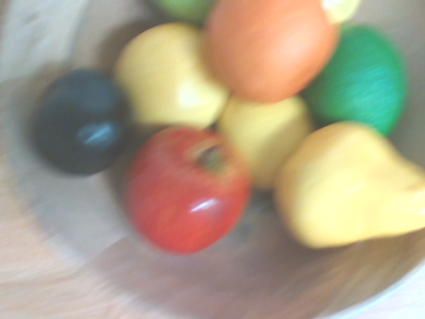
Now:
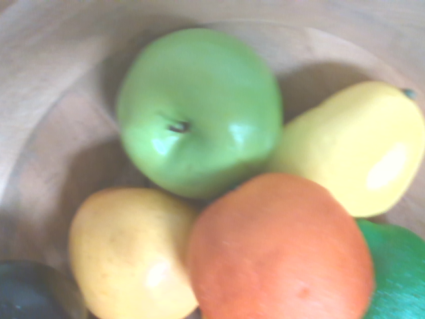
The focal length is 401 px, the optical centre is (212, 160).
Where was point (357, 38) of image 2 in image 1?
out of view
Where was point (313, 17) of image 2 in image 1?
out of view
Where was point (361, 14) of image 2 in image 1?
out of view
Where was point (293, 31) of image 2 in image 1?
out of view
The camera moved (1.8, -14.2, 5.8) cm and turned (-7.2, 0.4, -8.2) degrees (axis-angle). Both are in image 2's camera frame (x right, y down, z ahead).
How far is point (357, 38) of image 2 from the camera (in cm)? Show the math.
Match in image 1: out of view, so can't triangulate
Estimated depth ≈ 20.7 cm
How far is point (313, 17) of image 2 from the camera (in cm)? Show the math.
Match in image 1: out of view, so can't triangulate
Estimated depth ≈ 20.2 cm
